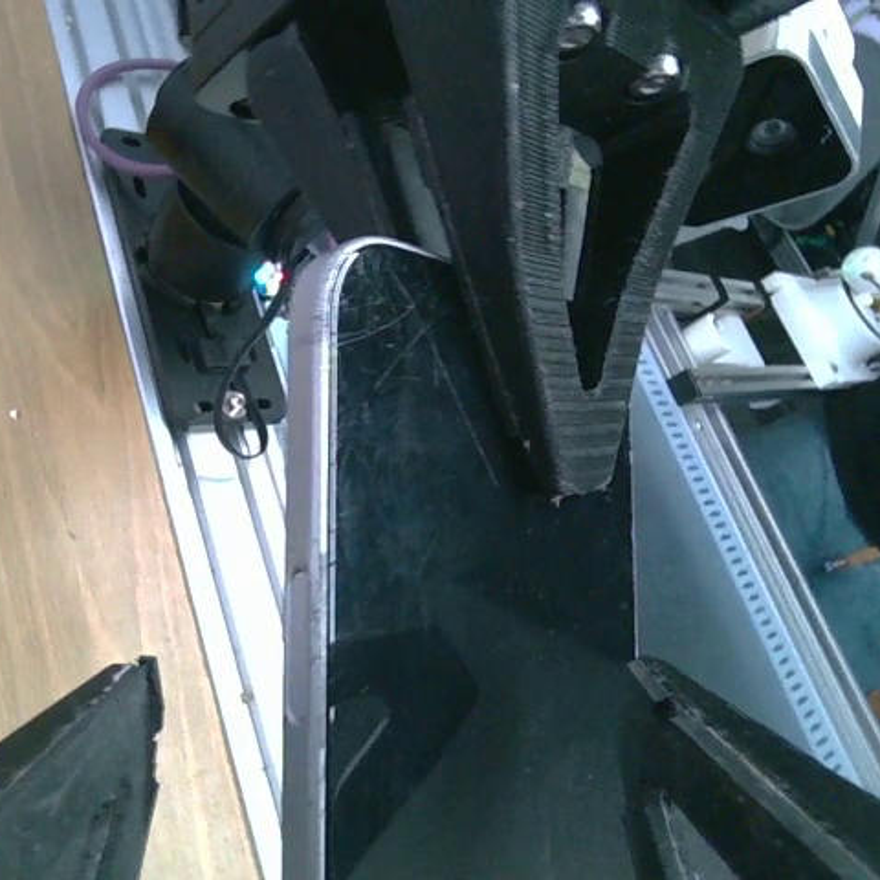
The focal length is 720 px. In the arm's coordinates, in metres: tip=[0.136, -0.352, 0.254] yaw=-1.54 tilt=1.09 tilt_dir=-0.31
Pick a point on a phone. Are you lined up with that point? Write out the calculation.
Phone: pixel (459, 600)
Going straight down, the gripper lands at: (386, 705)
Gap right in the image: about 0.003 m
Gap up in the image: about 0.012 m
Image right, in the arm's axes = (cos(yaw), sin(yaw)) = (cos(-1.54), sin(-1.54)) = (0.031, -1.000)
Image up, in the arm's axes = (-sin(yaw), cos(yaw)) = (1.000, 0.031)
Move = gap right * image right + gap up * image up = 0.003 * (0.031, -1.000) + 0.012 * (1.000, 0.031) = (0.012, -0.003) m
Goal = tip + move = (0.136, -0.352) + (0.012, -0.003) = (0.148, -0.355) m
Distance to move = sqrt(0.012^2 + (-0.003)^2) = 0.012 m
Lined up (within 0.02 m)? 0.012 < 0.02, so yes
